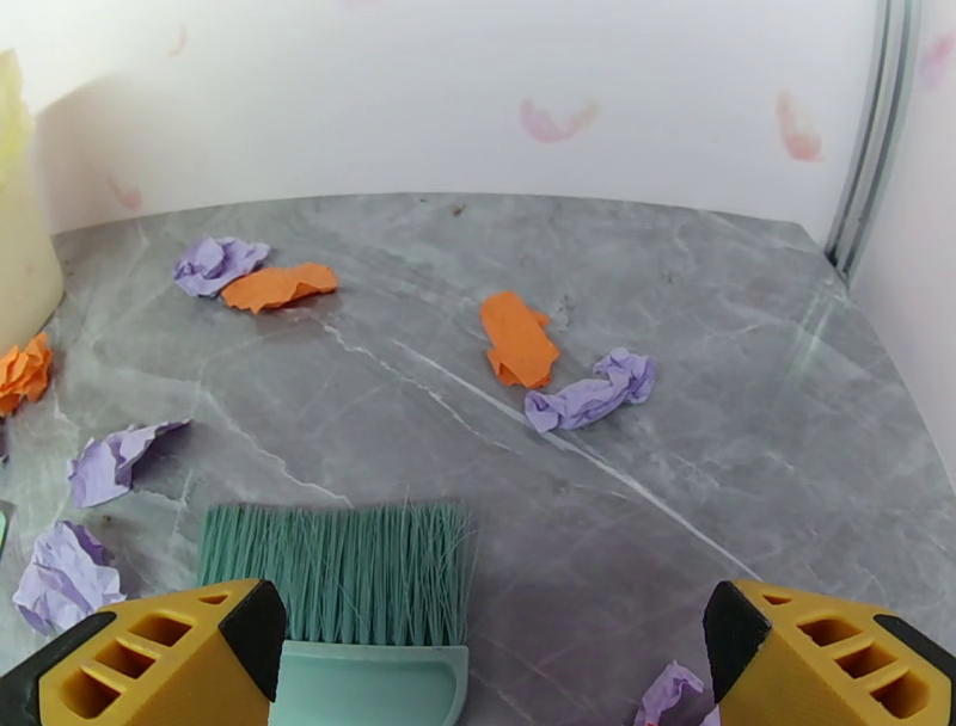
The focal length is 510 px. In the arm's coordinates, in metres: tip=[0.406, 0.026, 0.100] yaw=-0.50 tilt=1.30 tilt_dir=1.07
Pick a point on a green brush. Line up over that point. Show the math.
Green brush: at (369, 580)
Going straight down, the gripper lands at: (497, 691)
Gap right in the image ≈ -0.051 m
Gap up in the image ≈ 0.045 m
Image right, in the arm's axes = (cos(yaw), sin(yaw)) = (cos(-0.50), sin(-0.50)) = (0.878, -0.479)
Image up, in the arm's axes = (-sin(yaw), cos(yaw)) = (0.479, 0.878)
Move = gap right × image right + gap up × image up = -0.051 × (0.878, -0.479) + 0.045 × (0.479, 0.878) = (-0.023, 0.064) m
New position = tip + move = (0.406, 0.026) + (-0.023, 0.064) = (0.383, 0.090) m
Distance to move = √((-0.023)² + 0.064²) = 0.068 m
Lined up before moving (within 0.02 m)? 0.068 ≥ 0.02, so no
